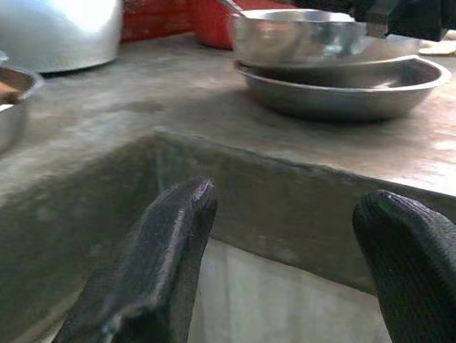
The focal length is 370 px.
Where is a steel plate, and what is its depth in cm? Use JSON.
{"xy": [349, 91], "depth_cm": 23.6}
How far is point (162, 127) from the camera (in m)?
0.253
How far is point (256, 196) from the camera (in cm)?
23.0
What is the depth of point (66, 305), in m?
0.213
